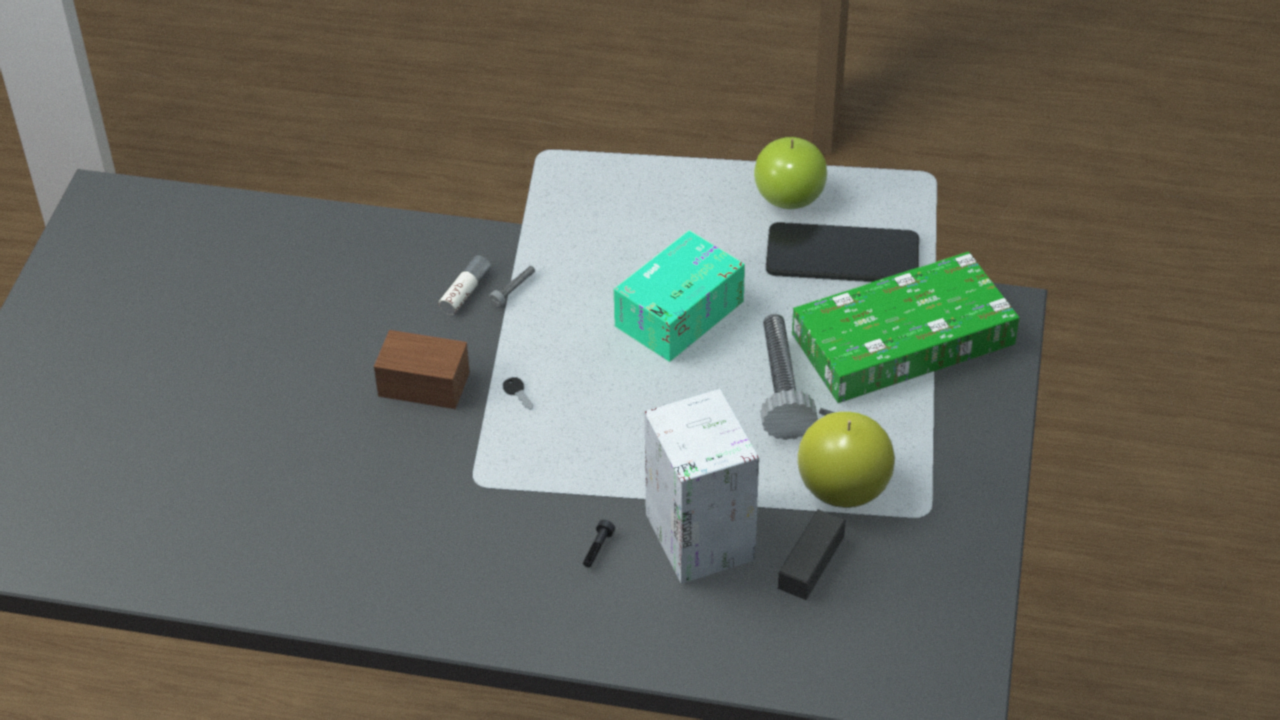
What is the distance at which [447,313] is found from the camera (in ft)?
6.629

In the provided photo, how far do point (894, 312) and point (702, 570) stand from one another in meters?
0.321

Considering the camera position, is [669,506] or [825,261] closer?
[669,506]

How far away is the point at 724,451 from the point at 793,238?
39.6 centimetres

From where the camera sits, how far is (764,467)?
1890 millimetres

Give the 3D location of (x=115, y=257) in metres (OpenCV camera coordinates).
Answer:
(-0.493, -0.096, 2.078)

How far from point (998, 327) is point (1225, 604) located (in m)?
1.153

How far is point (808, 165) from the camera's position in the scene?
2068 millimetres

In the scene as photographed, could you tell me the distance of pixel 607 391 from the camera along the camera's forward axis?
1.952 m

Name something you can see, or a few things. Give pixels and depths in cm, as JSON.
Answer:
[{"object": "box", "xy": [701, 485], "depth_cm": 172.3}, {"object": "bolt", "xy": [785, 401], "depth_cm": 187.8}]

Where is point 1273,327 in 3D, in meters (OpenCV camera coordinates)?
(0.946, -0.049, 3.301)

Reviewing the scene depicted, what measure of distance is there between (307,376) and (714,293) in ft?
1.216

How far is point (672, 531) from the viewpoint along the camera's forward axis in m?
1.783

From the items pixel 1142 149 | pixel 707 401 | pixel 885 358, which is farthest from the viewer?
pixel 1142 149

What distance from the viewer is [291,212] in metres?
2.118

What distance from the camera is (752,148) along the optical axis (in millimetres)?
3592

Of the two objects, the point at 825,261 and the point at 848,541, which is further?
the point at 825,261

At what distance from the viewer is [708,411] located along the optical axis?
175.9cm
